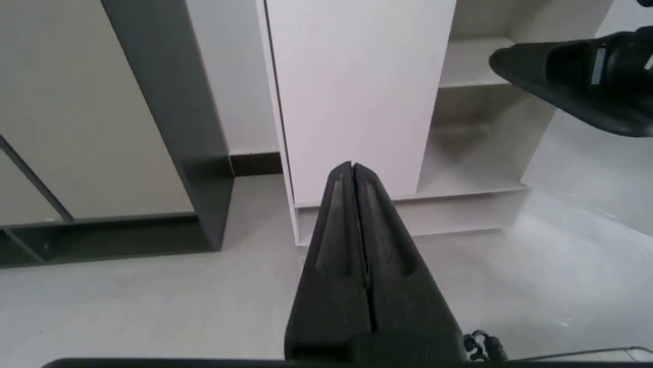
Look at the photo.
Input: What is the distance between the surface at (214, 87) and the surface at (116, 279), measured point to point?
1) 78.5 centimeters
2) 29.5 centimeters
3) 48.1 centimeters
4) 18.1 centimeters
Output: 3
Input: please estimate depth for the surface at (349, 93)
1) 51.3 centimeters
2) 77.9 centimeters
3) 118.3 centimeters
Output: 1
Input: Estimate how far from the lens the surface at (347, 82) is.
1) 25.8 centimeters
2) 50.1 centimeters
Output: 2
Input: Compared to the surface at (283, 72), how much farther from the lens is the surface at (300, 150)?
1) 9.6 centimeters
2) 23.5 centimeters
3) 36.8 centimeters
4) 15.0 centimeters
Output: 1
Input: From the camera's point of view, is the surface at (116, 279) or the surface at (622, 211) farther away?
1) the surface at (116, 279)
2) the surface at (622, 211)
Output: 1
